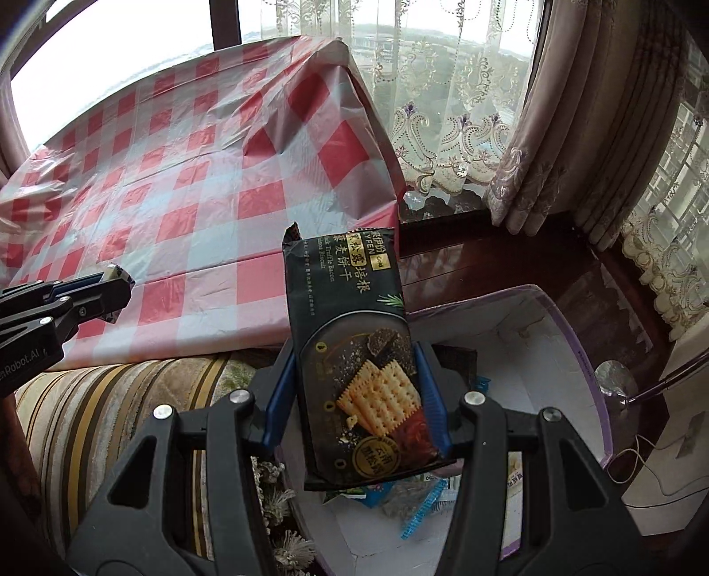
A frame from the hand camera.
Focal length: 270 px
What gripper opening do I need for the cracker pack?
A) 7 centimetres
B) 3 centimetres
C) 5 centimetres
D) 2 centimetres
C
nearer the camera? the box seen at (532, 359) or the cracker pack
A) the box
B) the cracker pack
B
